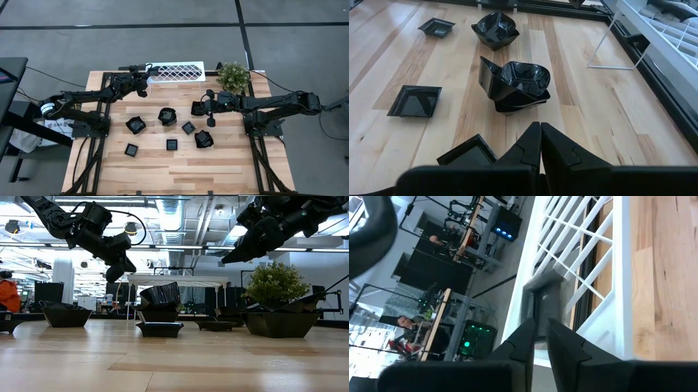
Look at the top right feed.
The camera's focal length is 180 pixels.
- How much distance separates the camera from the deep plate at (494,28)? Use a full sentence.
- Along the camera's viewing axis, the deep plate at (494,28) is 16.1 inches out.
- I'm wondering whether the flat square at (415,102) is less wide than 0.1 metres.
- yes
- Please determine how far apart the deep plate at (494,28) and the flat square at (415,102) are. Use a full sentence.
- From the deep plate at (494,28) to the flat square at (415,102) it is 9.3 inches.
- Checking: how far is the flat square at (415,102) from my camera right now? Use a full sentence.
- The flat square at (415,102) lies at roughly 11.2 inches from the camera.
